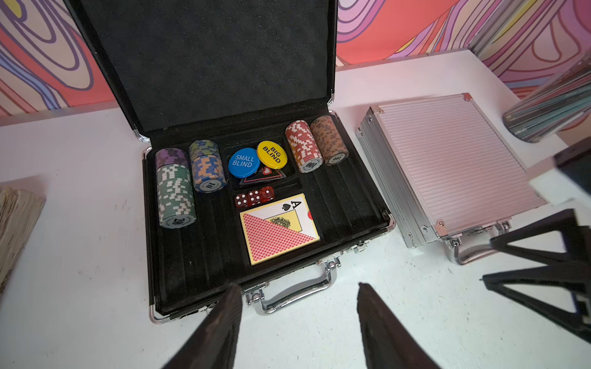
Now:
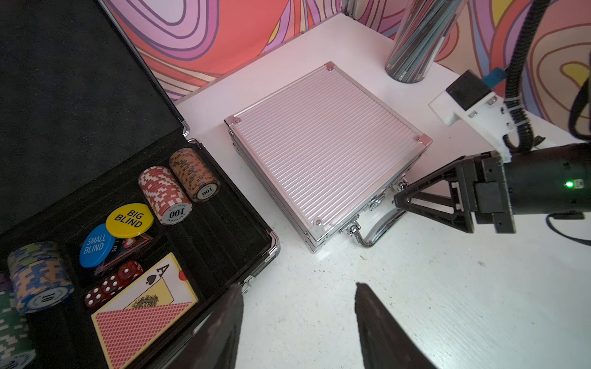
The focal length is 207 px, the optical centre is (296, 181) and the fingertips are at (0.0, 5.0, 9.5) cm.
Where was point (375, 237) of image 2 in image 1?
[465, 259]
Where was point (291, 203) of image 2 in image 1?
[419, 198]
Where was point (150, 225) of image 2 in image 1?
[284, 165]
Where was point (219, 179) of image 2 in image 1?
[349, 152]
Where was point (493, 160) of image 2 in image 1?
out of view
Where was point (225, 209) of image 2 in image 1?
[342, 178]
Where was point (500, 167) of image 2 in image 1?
out of view
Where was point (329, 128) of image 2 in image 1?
[460, 150]
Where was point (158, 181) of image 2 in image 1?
[306, 133]
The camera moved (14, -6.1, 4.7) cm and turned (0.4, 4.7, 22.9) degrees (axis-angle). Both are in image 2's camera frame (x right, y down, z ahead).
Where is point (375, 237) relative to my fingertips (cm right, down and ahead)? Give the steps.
Same point in image 1: (465, 259)
Lens distortion: small
With the camera's turn undone = (465, 259) rotated by (-0.4, -4.7, -22.9) degrees = (455, 191)
Disparity in x = 455 − 375 = 80 px
Pixels from centre = 455 − 296 = 159 px
Depth = (focal length × move right − pixels from centre × move ahead) ÷ disparity = (207 × 14 − 159 × 4.7) ÷ 80 = (2898 − 747.3) ÷ 80 = 2150.7 ÷ 80 = 26.9 cm
Right of the camera ≈ 10.4 cm
Down from the camera ≈ 6.8 cm
Offset = (right, down, depth) − fingertips = (10.4, 6.8, 26.9) − (0.0, 5.0, 9.5) = (10.4, 1.8, 17.4) cm
If I closed now, would that point be between the fingertips? no
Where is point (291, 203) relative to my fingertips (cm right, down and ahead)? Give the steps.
Same point in image 1: (419, 198)
Lens distortion: small
With the camera's turn undone = (419, 198) rotated by (-0.4, -4.7, -22.9) degrees = (395, 155)
Disparity in x = 395 − 291 = 104 px
Pixels from centre = 395 − 296 = 99 px
Depth = (focal length × move right − pixels from centre × move ahead) ÷ disparity = (207 × 14 − 99 × 4.7) ÷ 104 = (2898 − 465.3) ÷ 104 = 2432.7 ÷ 104 = 23.4 cm
Right of the camera ≈ -0.6 cm
Down from the camera ≈ 2.3 cm
Offset = (right, down, depth) − fingertips = (-0.6, 2.3, 23.4) − (0.0, 5.0, 9.5) = (-0.6, -2.7, 13.9) cm
If I closed now, would that point be between the fingertips? no
